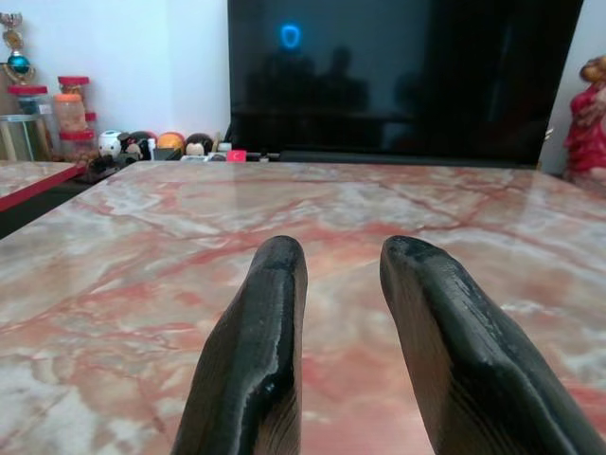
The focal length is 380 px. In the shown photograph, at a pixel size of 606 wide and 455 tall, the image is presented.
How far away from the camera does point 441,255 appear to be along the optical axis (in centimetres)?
8.1

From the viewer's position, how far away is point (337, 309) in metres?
0.326

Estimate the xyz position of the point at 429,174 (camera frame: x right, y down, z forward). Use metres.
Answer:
(0.255, -0.097, 0.770)

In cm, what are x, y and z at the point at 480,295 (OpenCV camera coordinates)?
(3.2, 1.3, 6.9)

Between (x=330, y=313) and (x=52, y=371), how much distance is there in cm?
20.5

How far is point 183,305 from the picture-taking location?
329 mm

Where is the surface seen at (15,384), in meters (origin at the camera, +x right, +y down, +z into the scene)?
(-0.186, 0.105, 0.247)

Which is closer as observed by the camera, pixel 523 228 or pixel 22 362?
pixel 22 362

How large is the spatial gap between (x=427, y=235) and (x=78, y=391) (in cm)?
39.1

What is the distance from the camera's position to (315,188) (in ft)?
2.148

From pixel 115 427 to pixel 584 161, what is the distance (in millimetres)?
1504

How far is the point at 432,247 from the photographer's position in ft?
0.283

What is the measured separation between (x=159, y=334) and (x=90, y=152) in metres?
1.236

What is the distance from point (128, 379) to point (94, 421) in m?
0.033

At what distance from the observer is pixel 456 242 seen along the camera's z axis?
461 millimetres

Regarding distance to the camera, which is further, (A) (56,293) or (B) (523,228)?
(B) (523,228)

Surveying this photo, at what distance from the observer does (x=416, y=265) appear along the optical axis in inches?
3.14

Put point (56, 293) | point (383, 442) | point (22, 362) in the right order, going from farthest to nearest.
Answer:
1. point (56, 293)
2. point (22, 362)
3. point (383, 442)

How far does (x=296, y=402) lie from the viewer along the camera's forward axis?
2.55 inches

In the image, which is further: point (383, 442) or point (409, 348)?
point (383, 442)

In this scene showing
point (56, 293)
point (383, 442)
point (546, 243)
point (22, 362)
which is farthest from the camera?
point (546, 243)

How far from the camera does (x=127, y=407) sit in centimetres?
23.1

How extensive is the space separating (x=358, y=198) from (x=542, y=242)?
255 mm
